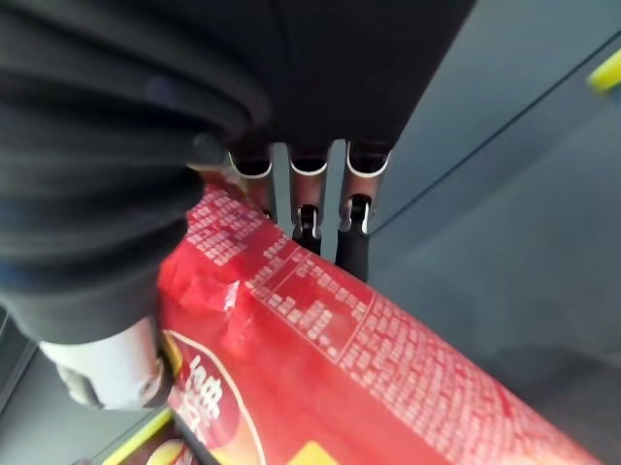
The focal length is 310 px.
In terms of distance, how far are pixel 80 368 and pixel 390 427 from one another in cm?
7.3

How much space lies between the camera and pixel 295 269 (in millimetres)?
94

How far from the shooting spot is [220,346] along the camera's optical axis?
81mm

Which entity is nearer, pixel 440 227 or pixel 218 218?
pixel 218 218

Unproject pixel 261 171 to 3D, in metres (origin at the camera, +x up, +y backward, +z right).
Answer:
(0.030, -0.122, -0.014)

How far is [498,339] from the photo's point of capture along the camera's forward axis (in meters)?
0.30

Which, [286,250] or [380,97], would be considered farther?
[286,250]

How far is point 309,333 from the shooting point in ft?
0.27

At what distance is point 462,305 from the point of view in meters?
0.31

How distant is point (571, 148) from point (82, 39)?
0.33 m

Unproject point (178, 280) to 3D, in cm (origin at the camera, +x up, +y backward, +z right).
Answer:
(-1.0, -8.7, -3.4)

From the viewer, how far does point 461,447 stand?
0.07 m

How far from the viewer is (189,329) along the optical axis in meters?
0.08

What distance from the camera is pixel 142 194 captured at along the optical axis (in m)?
0.06

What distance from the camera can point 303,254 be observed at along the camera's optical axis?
0.10m

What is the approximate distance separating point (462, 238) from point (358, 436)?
277 mm

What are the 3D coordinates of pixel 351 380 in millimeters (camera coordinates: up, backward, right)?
(-34, -78, 14)

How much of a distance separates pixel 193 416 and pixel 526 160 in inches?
12.31

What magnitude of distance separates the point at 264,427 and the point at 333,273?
0.05m

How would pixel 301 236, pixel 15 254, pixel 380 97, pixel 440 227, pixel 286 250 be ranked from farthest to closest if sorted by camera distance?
pixel 440 227 > pixel 301 236 > pixel 286 250 > pixel 380 97 > pixel 15 254

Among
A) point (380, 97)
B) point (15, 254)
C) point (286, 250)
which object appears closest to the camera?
point (15, 254)

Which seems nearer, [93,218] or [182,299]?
[93,218]

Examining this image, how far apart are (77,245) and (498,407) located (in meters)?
0.10
